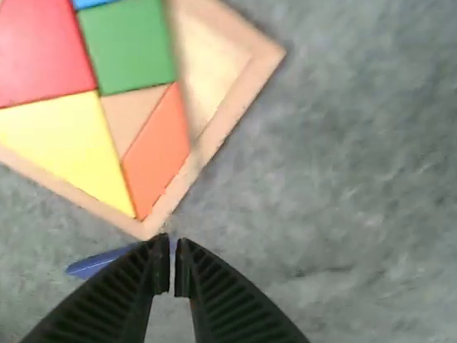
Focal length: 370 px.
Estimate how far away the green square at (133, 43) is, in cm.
16.3
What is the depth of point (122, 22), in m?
0.162
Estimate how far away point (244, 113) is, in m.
0.189
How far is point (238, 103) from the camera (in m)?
0.179
